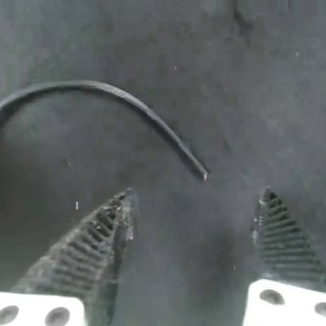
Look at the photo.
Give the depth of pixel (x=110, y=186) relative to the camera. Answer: Somewhere near 15.4 cm.
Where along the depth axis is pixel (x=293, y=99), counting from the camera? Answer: About 15.0 cm.
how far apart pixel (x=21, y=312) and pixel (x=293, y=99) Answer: Looks like 14.0 cm.
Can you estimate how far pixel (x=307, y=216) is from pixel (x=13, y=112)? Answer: roughly 15.5 cm
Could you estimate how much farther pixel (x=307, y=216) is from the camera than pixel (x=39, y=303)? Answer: The gap is 8.6 cm.
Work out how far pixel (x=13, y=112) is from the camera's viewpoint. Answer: 14.7 cm.
